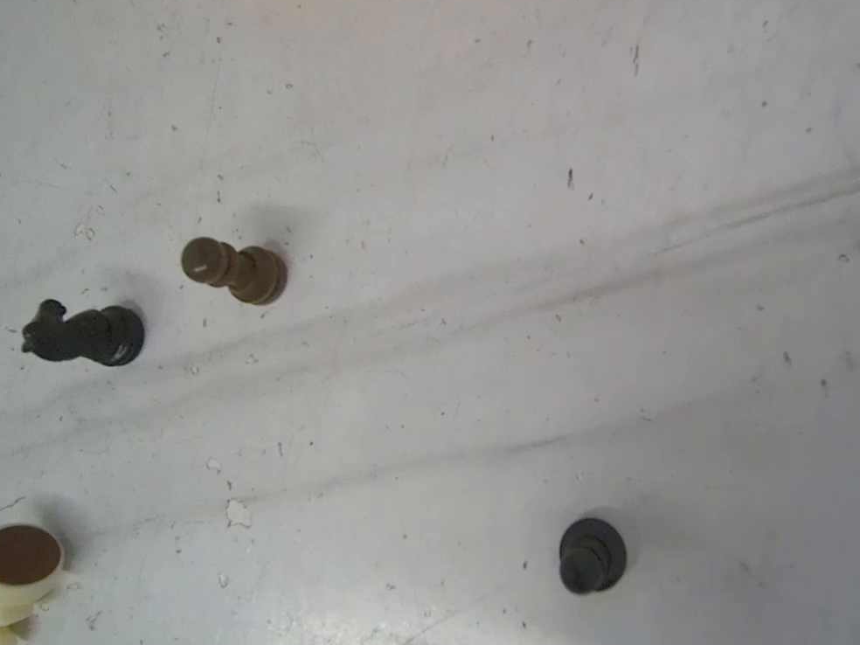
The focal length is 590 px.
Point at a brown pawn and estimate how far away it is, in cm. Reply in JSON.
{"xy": [247, 268], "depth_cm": 16.0}
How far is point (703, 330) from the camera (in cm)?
13.9
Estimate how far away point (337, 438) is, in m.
0.16
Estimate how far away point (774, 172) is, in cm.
13.7
